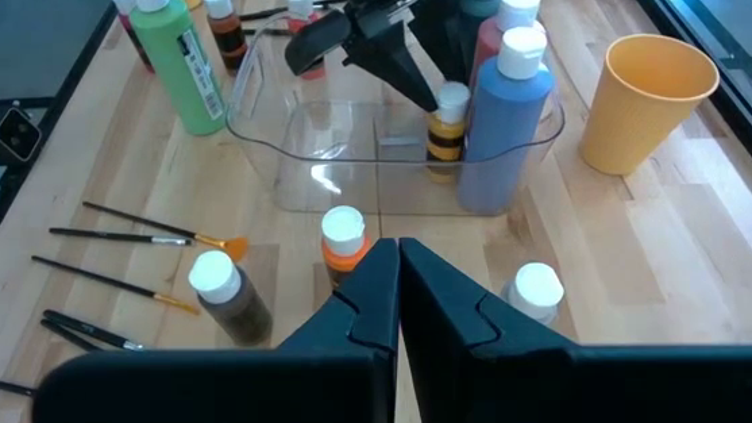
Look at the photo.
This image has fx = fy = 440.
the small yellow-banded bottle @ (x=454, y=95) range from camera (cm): 33.9
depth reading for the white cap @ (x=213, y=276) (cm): 26.2
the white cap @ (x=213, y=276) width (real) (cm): 3.1
